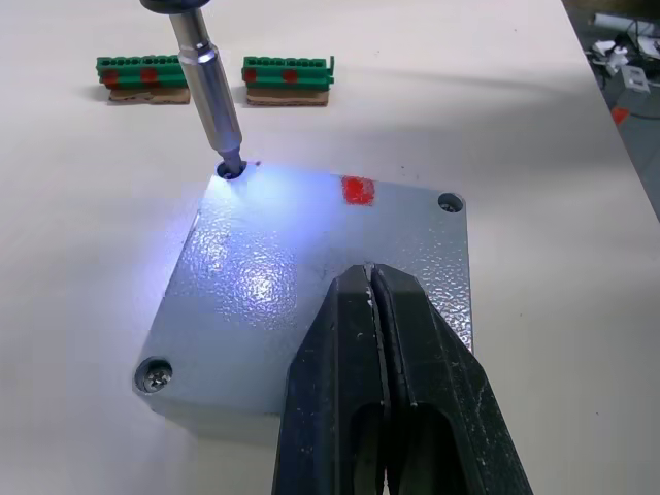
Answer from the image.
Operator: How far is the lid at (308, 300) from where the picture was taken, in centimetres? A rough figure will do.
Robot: The depth is 10 centimetres.
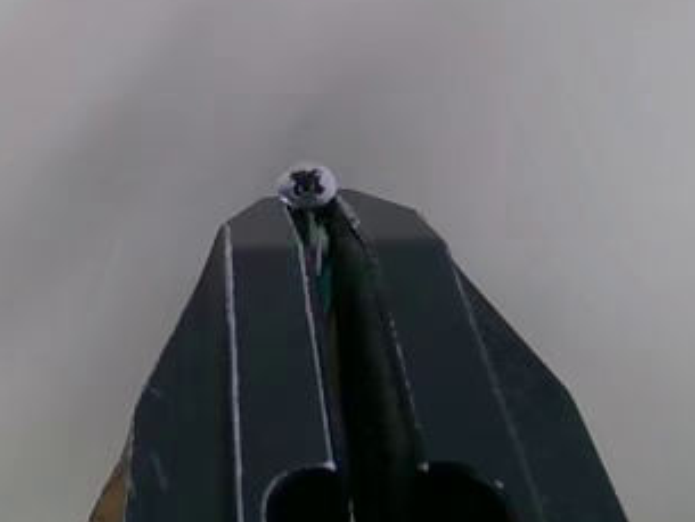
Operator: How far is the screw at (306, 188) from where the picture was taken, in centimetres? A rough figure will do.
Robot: The depth is 10 centimetres.
